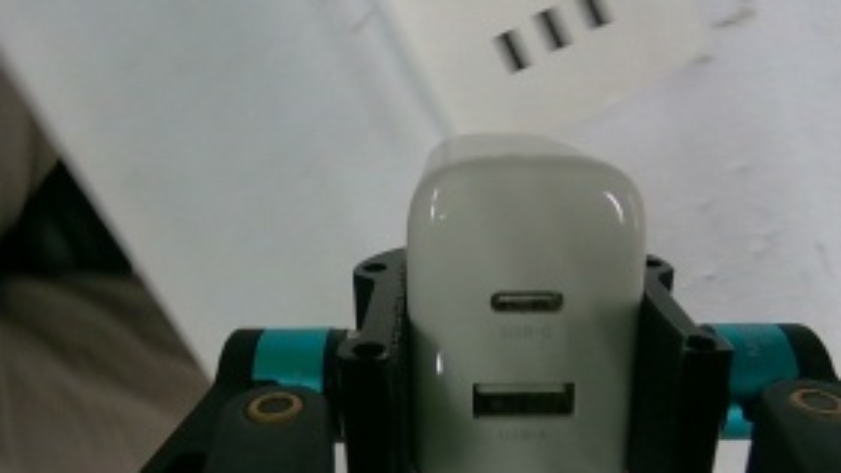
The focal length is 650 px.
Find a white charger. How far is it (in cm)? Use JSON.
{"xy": [528, 214], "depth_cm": 8.9}
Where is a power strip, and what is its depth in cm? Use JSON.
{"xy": [543, 25], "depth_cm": 20.3}
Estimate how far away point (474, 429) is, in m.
0.097
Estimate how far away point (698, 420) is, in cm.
8.4
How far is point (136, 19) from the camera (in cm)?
23.2
